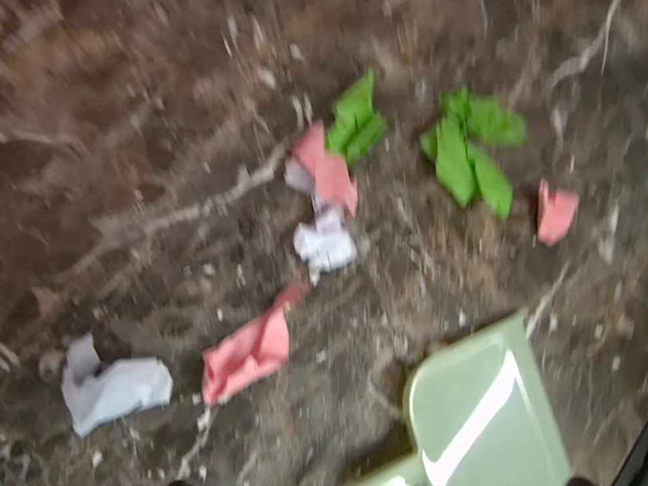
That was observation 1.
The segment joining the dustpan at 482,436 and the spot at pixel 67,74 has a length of 14.4 in.
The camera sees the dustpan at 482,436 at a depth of 11.9 in.
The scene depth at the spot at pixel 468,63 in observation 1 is 14.5 in.
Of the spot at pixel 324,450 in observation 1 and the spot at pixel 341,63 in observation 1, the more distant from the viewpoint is the spot at pixel 341,63 in observation 1.
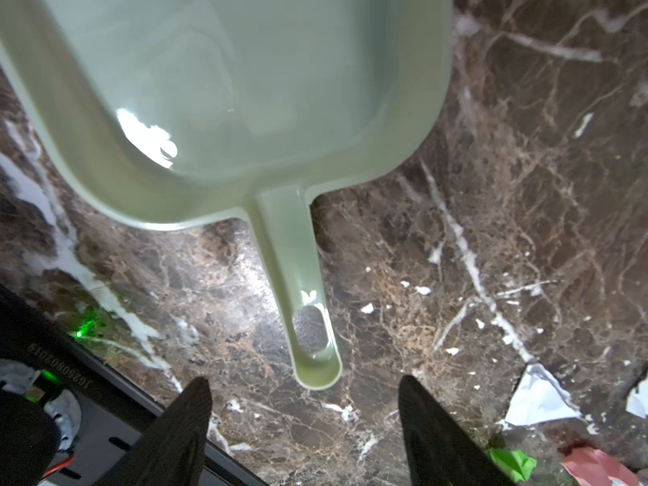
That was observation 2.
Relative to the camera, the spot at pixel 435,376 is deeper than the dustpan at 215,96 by 3.7 in.
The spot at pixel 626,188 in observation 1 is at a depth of 14.2 in.
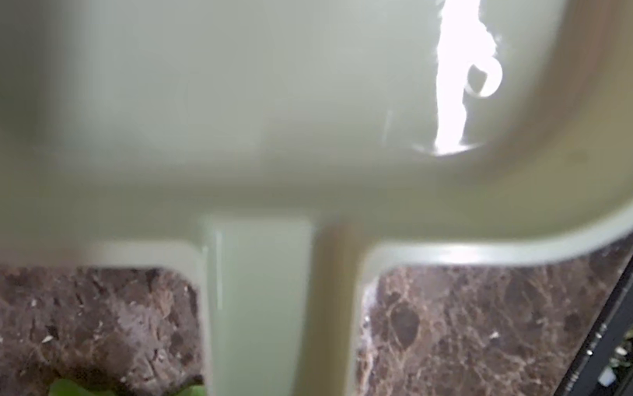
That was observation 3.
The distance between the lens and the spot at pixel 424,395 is 6.7 in.
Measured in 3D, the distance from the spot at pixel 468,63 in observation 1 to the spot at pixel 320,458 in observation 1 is 12.2 in.
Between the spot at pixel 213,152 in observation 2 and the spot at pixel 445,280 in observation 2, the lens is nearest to the spot at pixel 213,152 in observation 2.
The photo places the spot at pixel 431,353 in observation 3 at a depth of 6.5 in.
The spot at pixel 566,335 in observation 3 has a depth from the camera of 6.6 in.
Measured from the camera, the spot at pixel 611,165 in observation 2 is 5.5 in away.
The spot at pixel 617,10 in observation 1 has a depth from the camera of 15.8 in.
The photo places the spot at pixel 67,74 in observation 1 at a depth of 12.8 in.
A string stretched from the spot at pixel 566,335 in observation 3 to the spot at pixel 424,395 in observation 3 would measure 1.8 in.
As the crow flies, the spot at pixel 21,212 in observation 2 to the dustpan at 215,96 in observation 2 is 3.5 in.
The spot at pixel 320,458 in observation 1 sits 11.4 in from the camera.
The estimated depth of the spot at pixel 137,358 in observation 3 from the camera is 6.0 in.
